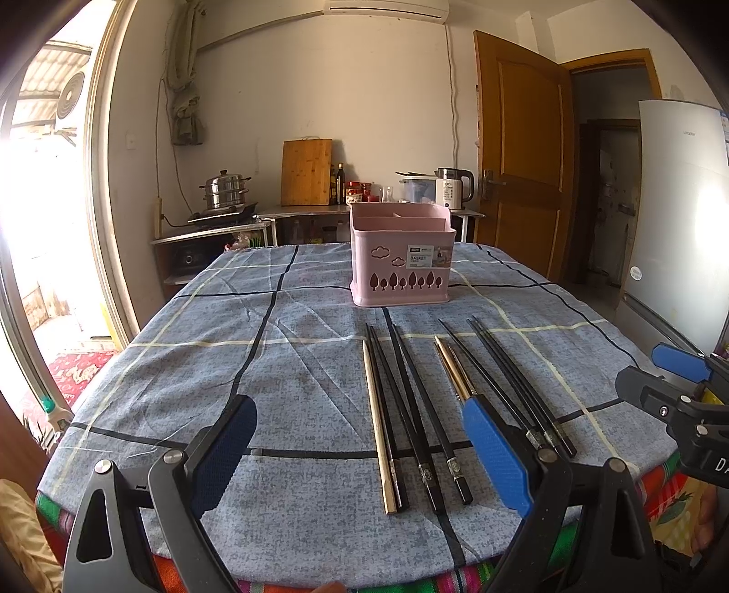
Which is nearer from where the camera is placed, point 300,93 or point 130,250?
point 130,250

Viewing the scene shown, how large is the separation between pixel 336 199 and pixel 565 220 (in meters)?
1.58

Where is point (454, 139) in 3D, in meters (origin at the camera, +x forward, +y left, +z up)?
(1.526, -0.622, 1.204)

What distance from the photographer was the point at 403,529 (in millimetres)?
134

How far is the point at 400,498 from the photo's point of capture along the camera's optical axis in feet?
0.50

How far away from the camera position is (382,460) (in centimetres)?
17.9

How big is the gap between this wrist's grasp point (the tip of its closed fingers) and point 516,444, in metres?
0.08

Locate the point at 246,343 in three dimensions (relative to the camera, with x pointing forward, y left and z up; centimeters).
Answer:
(31.3, 13.6, -2.9)

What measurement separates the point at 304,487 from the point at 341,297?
0.30 metres

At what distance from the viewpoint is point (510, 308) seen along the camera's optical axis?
0.38 metres

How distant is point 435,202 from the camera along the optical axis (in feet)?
4.93

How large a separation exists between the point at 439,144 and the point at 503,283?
153.8 centimetres

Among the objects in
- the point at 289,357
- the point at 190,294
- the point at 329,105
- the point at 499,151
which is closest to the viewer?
the point at 289,357

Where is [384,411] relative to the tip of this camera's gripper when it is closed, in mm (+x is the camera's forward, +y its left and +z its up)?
(91, -20, -41)

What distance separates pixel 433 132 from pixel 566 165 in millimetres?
938

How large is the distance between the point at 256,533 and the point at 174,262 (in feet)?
5.65

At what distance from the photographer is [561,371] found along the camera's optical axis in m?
0.25

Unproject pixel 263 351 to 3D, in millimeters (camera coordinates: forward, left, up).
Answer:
(300, 109, -36)

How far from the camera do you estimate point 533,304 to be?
1.311 ft

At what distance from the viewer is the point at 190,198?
1.53 m

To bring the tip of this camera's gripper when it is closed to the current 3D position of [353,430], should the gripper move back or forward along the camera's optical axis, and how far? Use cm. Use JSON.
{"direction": "forward", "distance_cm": 7.6}

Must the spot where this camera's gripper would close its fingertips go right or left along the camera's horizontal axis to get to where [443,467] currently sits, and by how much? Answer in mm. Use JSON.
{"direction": "right", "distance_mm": 59}

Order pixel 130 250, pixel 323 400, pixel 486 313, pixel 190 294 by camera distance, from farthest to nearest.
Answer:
pixel 130 250
pixel 190 294
pixel 486 313
pixel 323 400

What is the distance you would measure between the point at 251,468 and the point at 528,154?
189.2cm

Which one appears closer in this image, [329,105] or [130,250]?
[130,250]

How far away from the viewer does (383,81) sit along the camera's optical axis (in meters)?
1.32

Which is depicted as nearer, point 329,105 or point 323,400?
point 323,400
